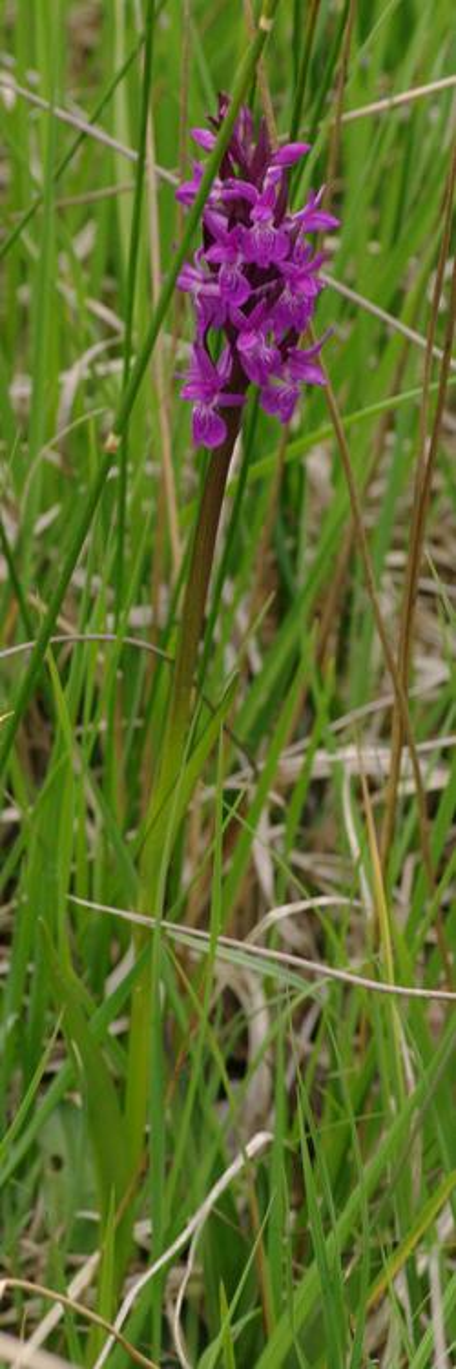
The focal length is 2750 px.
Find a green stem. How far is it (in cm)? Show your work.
Position in the image: (159, 809)
Edge pixels: (132, 1165), (236, 409)
Apparent span = √((236 − 132)² + (1165 − 409)²) = 763 px
Physical span ≈ 13.5 cm
Depth = focal length × physical span ÷ apparent span = 2750 × 13.5 ÷ 763 = 48.7 cm
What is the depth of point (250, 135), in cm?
45.0
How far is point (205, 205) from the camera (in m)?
0.44
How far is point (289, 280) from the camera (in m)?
0.44
